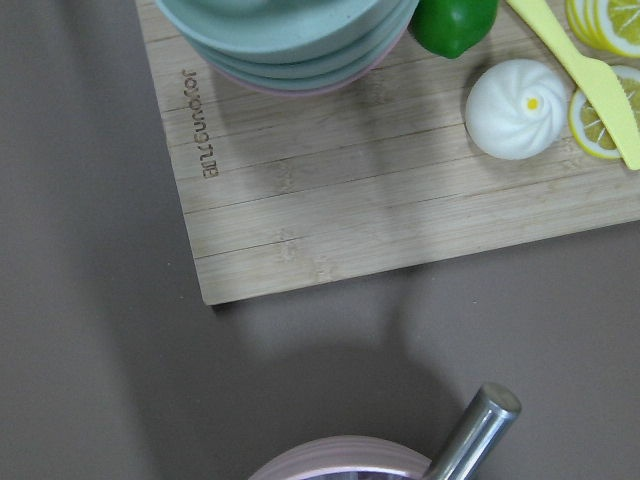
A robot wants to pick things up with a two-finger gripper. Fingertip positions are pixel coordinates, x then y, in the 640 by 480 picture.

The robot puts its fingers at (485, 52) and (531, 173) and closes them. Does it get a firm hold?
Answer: Yes

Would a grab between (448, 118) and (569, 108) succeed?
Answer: Yes

